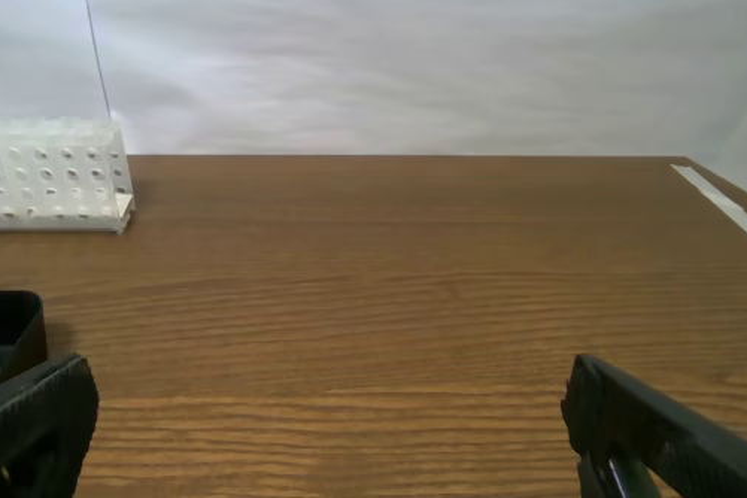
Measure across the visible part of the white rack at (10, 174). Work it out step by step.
Real size ~ 10.1 cm
Endpoints: (10, 119), (10, 229)
Size in the image = 229 - 119 = 110 px
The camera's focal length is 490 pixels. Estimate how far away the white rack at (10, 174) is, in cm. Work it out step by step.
Distance from the camera = focal length * real size / size in the image = 490 * 10.1 / 110 = 45.0 cm
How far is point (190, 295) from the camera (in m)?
0.387
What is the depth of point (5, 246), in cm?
43.1
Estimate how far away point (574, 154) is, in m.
0.673
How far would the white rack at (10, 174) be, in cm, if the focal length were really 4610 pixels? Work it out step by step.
Distance from the camera = focal length * real size / size in the image = 4610 * 10.1 / 110 = 423.3 cm
